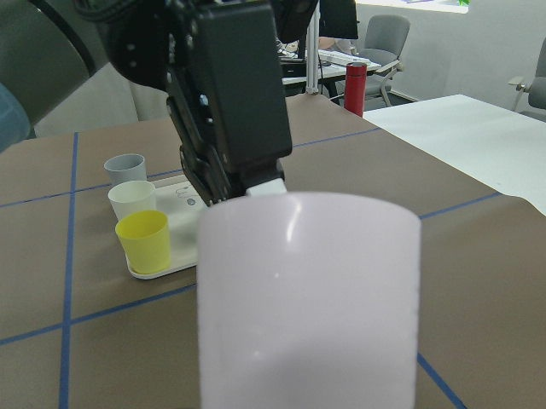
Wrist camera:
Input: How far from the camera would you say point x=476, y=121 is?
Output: Approx. 1393 millimetres.
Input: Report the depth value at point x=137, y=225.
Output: Approx. 619 millimetres.
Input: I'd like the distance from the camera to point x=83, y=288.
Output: Approx. 599 millimetres.
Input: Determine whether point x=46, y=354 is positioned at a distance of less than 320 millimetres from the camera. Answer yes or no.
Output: No.
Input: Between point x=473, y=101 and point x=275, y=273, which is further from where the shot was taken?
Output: Point x=473, y=101.
